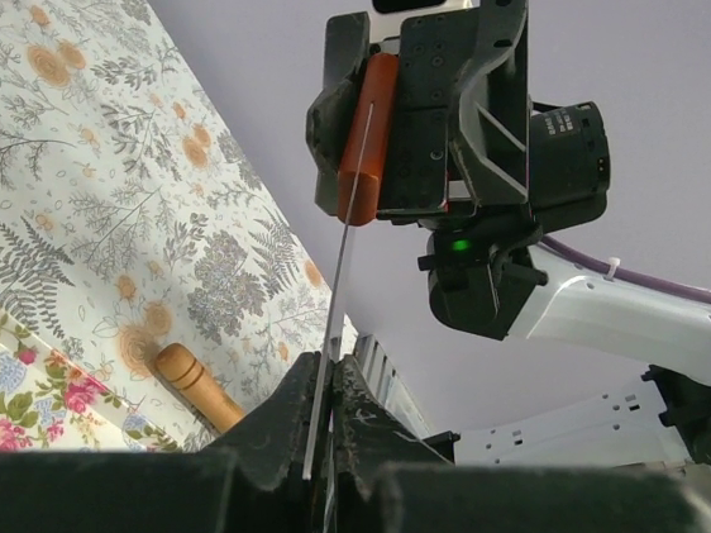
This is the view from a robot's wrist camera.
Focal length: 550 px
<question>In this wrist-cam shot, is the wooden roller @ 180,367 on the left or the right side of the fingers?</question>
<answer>left</answer>
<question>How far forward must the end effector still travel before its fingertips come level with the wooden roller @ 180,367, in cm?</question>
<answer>15.7</answer>
